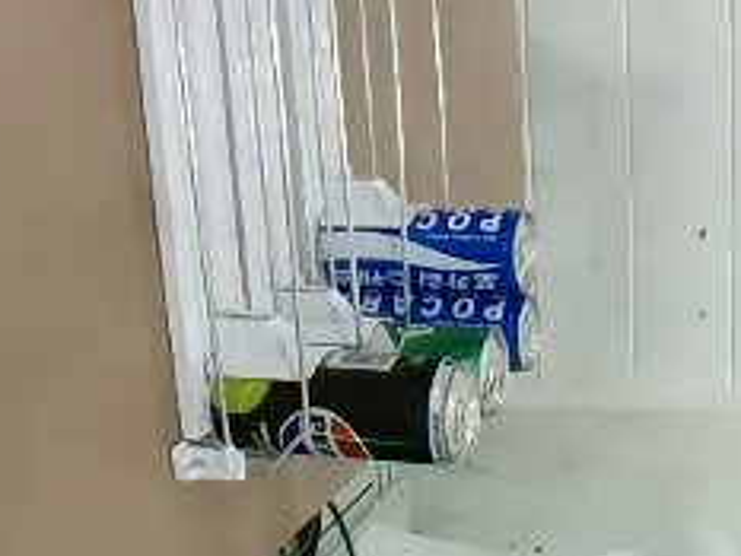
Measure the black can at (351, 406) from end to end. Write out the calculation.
Physical size ≈ 13.3 cm
Edge pixels: (221, 406), (478, 406)
Size in pixels = 478 - 221 = 257 px
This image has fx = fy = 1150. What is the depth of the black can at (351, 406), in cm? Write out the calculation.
Depth = focal length * physical size / size in pixels = 1150 * 13.3 / 257 = 59.5 cm
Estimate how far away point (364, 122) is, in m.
0.800
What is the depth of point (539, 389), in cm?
225.8
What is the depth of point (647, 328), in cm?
213.4
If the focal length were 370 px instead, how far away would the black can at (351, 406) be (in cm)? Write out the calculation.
Depth = focal length * physical size / size in pixels = 370 * 13.3 / 257 = 19.1 cm
